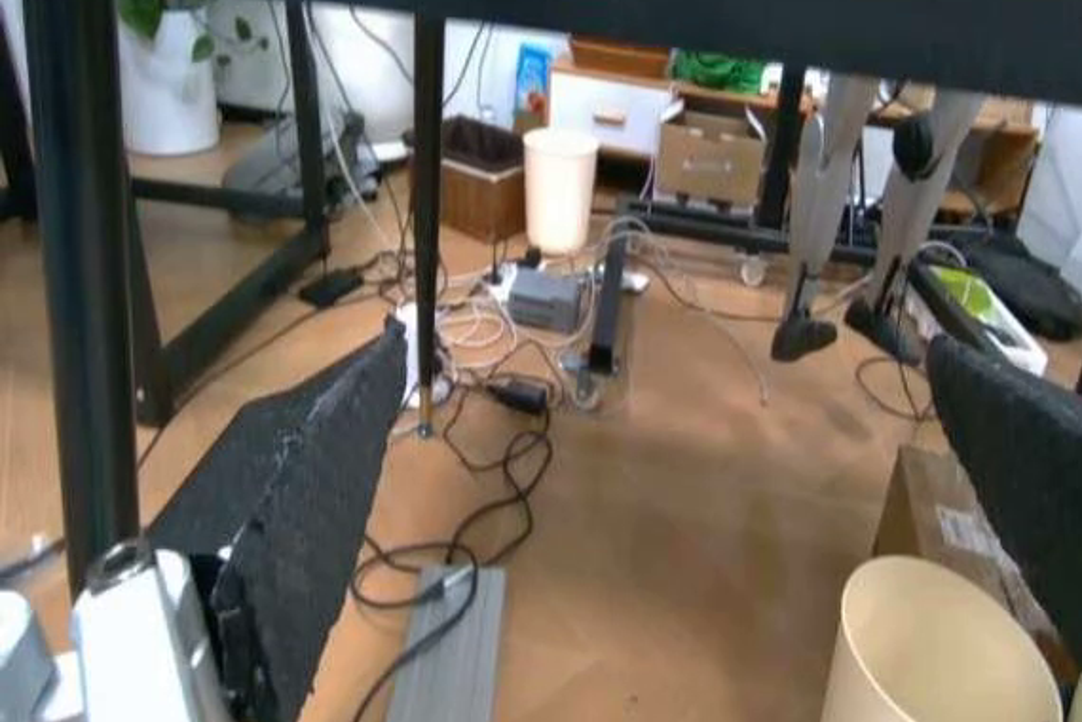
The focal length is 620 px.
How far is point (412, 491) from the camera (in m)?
1.179
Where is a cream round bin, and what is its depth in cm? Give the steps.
Position in the image: (934, 667)
Edges: (836, 653), (1037, 653)
Span in the image = 1037 − 836 = 201 px
True span ≈ 22.9 cm
Depth = focal length × true span / span in the image = 620 × 22.9 / 201 = 70.6 cm
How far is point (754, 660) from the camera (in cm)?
97.3
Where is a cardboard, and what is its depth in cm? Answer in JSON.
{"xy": [710, 154], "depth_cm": 214.8}
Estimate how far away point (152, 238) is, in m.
1.866
